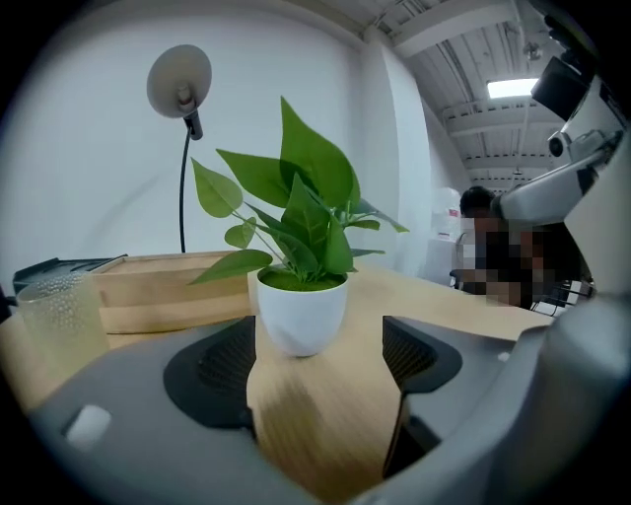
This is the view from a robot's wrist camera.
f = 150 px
I need to know: is the surface at (405, 200) over 130 cm from the camera? True or false? -> False
Figure out whether the potted plant at (301, 314) or the surface at (276, 123) is nearer the camera. -> The potted plant at (301, 314)
Going by depth from the camera, is the surface at (356, 293) the nearer one relative to the surface at (315, 322)? True or false? -> False
